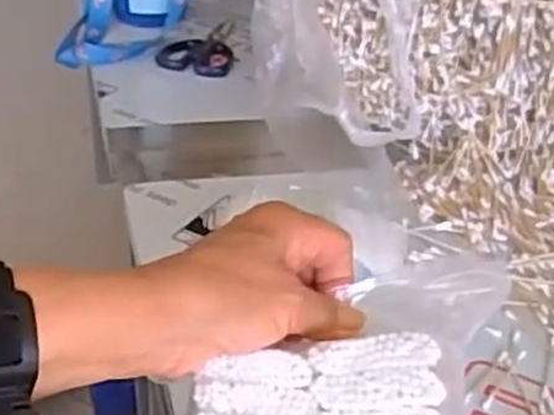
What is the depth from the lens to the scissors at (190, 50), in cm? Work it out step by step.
Edge pixels: (155, 62), (227, 37)
Real size across the line of sight: about 9.8 cm
Apparent size = sqrt((227 - 155)^2 + (62 - 37)^2) = 76 px
Focal length: about 840 px
Depth = focal length * real size / apparent size = 840 * 9.8 / 76 = 108.3 cm
